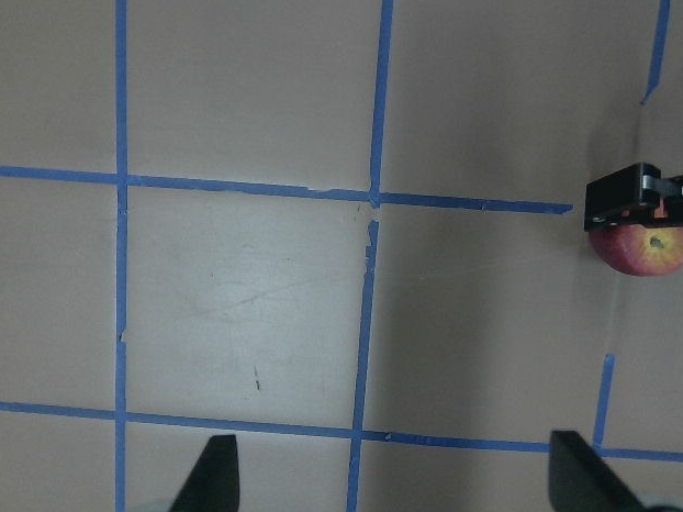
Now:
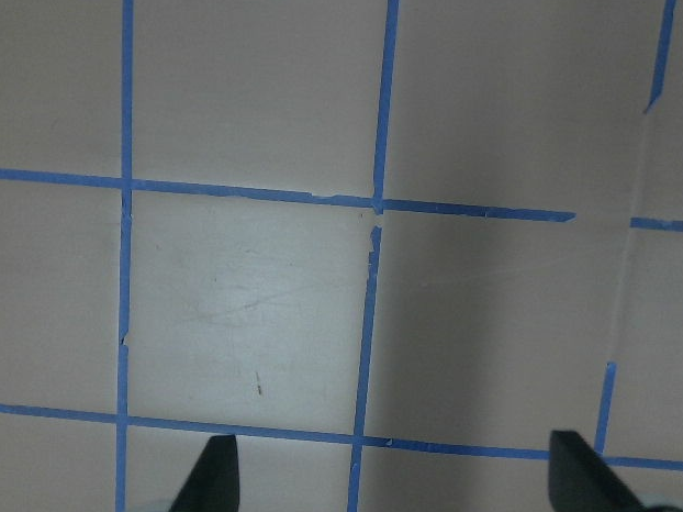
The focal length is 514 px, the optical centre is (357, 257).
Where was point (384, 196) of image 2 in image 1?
[381, 189]
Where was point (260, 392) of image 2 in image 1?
[259, 388]
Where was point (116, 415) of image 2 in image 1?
[115, 412]
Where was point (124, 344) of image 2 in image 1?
[122, 340]
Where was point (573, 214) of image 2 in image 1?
[571, 206]
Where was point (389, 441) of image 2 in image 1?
[388, 435]
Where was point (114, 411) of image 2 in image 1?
[113, 408]
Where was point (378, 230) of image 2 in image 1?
[375, 223]
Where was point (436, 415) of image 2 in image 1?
[435, 409]
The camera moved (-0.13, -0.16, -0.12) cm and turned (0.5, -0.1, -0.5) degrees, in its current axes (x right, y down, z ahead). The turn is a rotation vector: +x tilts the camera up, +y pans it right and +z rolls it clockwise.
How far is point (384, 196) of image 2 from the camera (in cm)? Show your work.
Match in image 1: (381, 189)
Lens distortion: small
Corrected for the turn = (381, 189) rotated by (-0.5, 0.1, 0.5) degrees = (382, 194)
Shift in x = 382 - 384 = -2 px, too small to triangulate
Depth by eye: about 47.2 cm
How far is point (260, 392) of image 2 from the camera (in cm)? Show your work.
Match in image 1: (259, 388)
Lens distortion: small
Corrected for the turn = (259, 388) rotated by (-0.5, 0.1, 0.5) degrees = (259, 392)
Shift in x = 259 - 260 = -1 px, too small to triangulate
Depth by eye: about 51.0 cm
